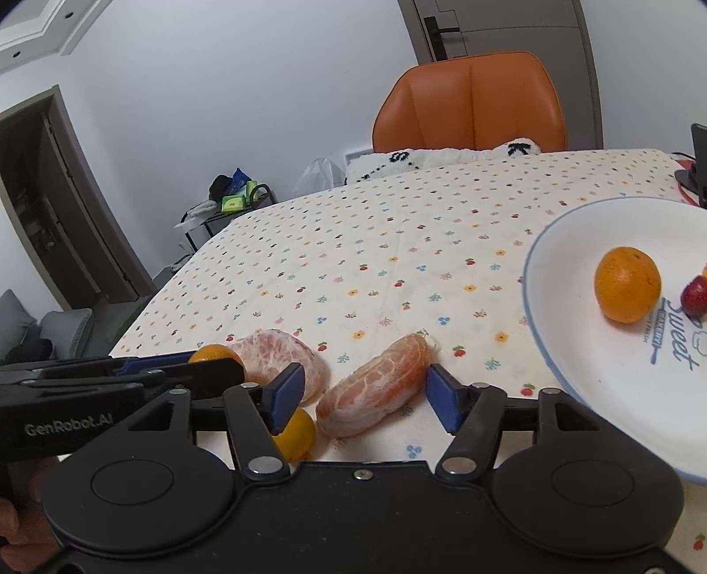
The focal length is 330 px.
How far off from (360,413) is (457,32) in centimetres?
164.1

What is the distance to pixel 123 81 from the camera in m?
1.46

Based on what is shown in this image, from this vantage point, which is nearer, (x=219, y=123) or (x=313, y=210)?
(x=313, y=210)

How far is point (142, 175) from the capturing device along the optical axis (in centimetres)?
193.6

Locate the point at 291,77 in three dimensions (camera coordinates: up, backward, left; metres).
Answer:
(1.109, -1.417, 0.371)

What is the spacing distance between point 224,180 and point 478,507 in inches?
79.49

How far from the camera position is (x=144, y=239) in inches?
91.38

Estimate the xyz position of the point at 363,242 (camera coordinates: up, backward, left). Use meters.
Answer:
(0.047, -0.315, 0.001)

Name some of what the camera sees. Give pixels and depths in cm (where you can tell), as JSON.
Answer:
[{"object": "smaller peeled pink-orange citrus segment", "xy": [376, 384], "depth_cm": 15.0}, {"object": "small red fruit", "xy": [695, 296]}, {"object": "small yellow-orange fruit", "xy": [296, 434], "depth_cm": 14.5}]

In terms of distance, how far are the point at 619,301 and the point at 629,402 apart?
0.05 m

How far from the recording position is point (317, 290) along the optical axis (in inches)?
10.61

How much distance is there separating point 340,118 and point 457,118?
1.04m

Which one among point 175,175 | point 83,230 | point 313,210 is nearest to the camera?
point 313,210

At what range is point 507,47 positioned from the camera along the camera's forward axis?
1107 mm

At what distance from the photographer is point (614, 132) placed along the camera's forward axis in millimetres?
1073

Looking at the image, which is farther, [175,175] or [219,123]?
[175,175]

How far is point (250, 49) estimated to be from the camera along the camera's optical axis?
4.358 feet

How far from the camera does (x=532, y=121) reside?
1.719 ft
